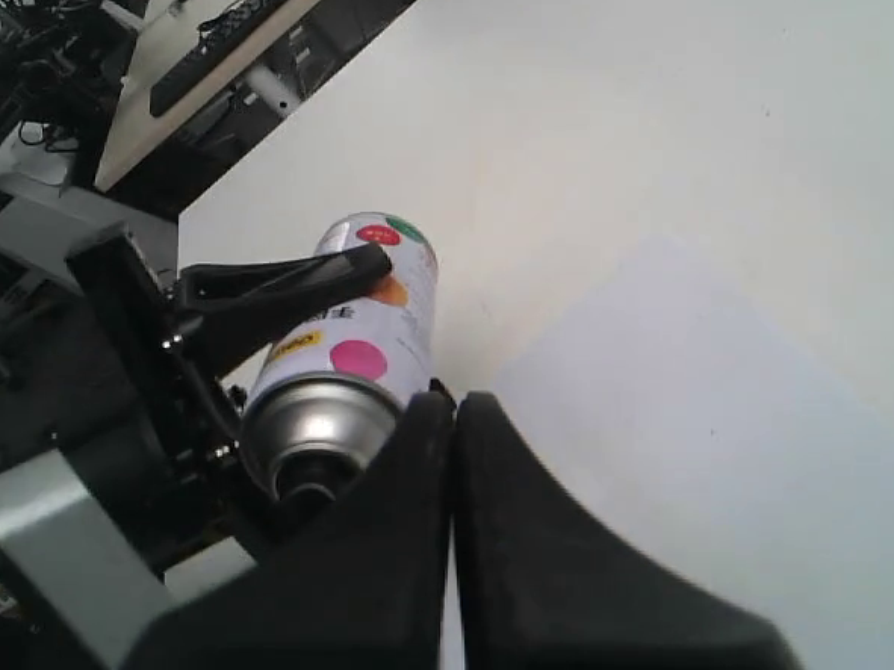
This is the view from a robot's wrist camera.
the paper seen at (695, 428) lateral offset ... right: 11.0 cm
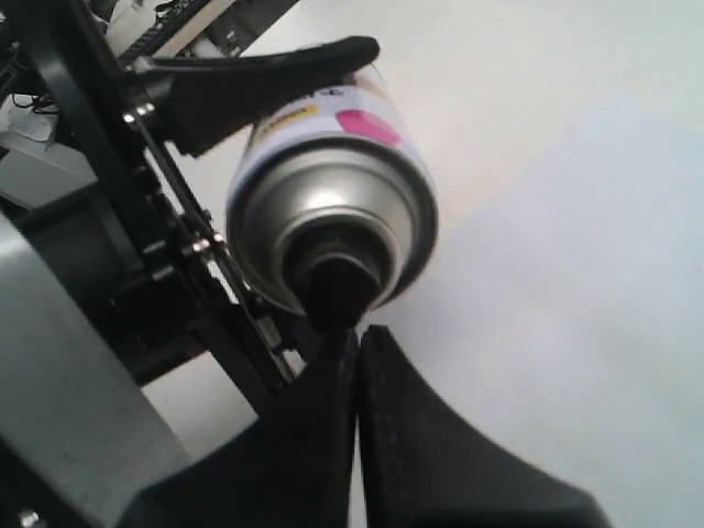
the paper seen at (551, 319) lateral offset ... right: 9.3 cm
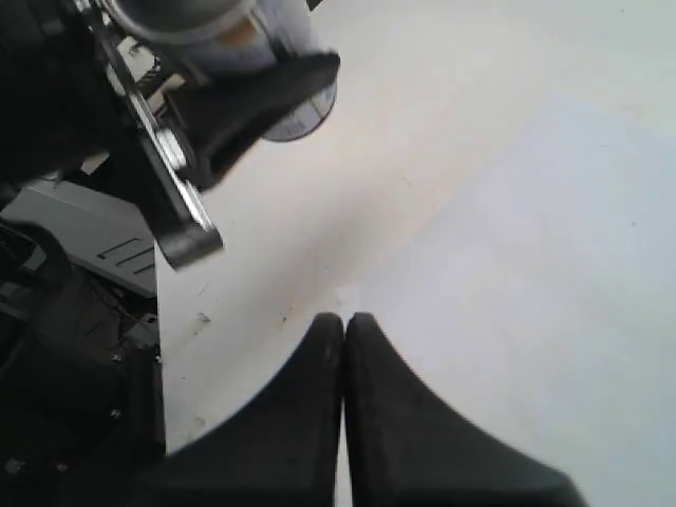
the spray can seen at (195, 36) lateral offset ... left: 5.1 cm
